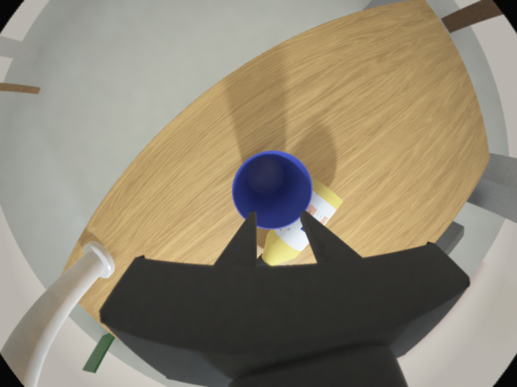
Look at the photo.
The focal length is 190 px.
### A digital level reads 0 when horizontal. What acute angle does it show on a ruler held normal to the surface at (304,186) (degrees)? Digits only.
5

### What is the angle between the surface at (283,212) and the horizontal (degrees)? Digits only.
84

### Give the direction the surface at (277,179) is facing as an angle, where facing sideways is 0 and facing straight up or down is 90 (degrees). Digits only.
90

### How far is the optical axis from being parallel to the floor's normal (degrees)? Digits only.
14

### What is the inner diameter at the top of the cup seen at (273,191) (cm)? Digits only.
8

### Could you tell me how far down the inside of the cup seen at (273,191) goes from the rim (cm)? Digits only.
10

